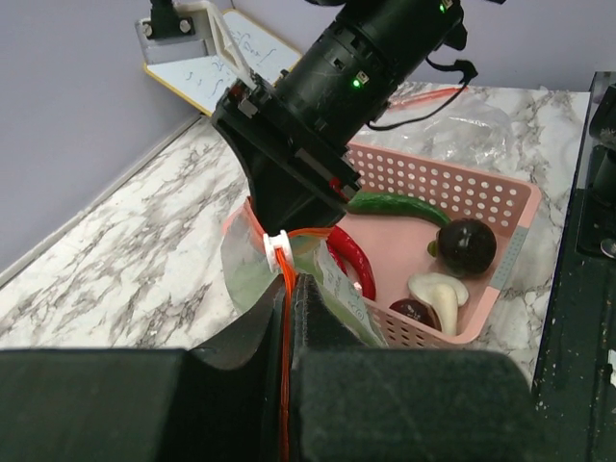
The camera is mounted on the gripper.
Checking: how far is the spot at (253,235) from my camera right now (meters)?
0.173 m
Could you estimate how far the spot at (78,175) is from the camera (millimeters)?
674 mm
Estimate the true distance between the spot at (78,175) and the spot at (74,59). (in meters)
0.195 m
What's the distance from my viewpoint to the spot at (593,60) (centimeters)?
61.4 cm
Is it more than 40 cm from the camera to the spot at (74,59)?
Yes
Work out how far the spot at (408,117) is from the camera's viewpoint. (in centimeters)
66.3 cm
